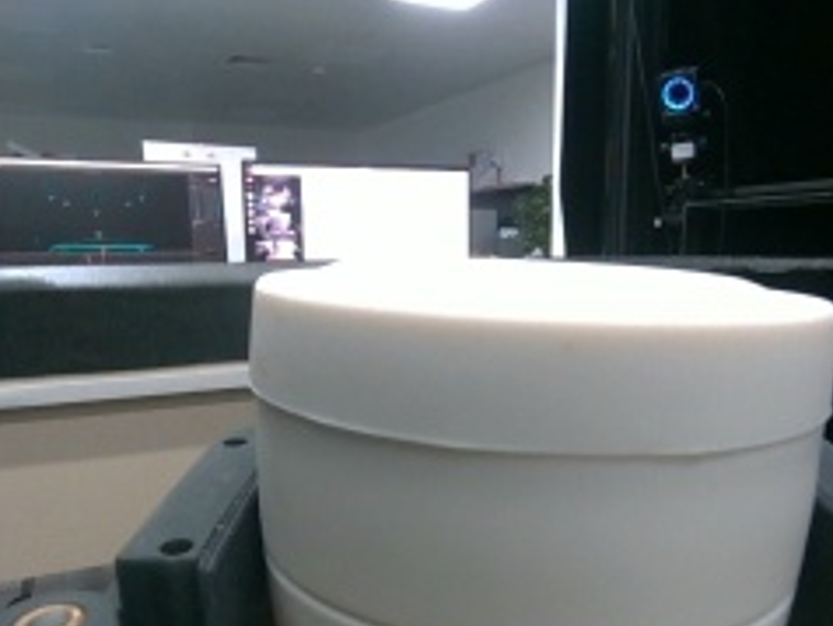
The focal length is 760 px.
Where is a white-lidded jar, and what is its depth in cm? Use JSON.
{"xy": [540, 428], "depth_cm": 5.7}
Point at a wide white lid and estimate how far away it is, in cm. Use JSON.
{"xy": [484, 354], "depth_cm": 5.6}
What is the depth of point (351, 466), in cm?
6.2
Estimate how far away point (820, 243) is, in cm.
114.4
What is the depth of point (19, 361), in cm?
12.1
